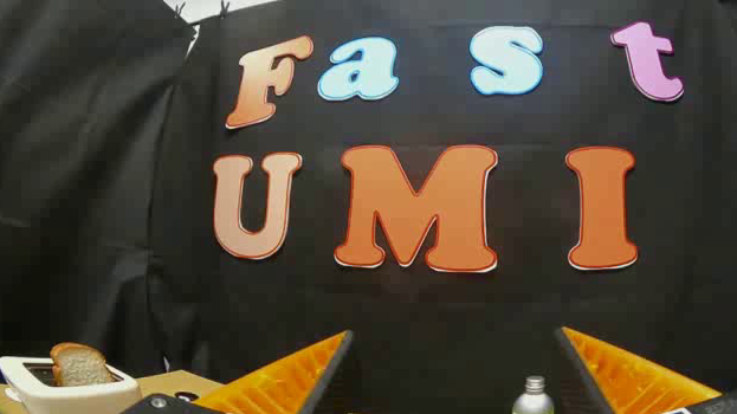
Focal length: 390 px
Operator: i need the depth for the surface at [209, 149]
Robot: 118.5 centimetres
Operator: Need to know how much deeper the surface at [206, 51] is than the surface at [314, 187].
Robot: 36.4 centimetres
Operator: Please determine how far apart the surface at [247, 218] and the surface at [206, 51] are.
Robot: 84.7 centimetres
Operator: Say the depth of the surface at [299, 288].
Robot: 94.6 centimetres
Operator: need distance the surface at [314, 187] to the surface at [209, 149]
Robot: 45.8 centimetres
Operator: what depth is the surface at [247, 218] at
Robot: 105.7 centimetres
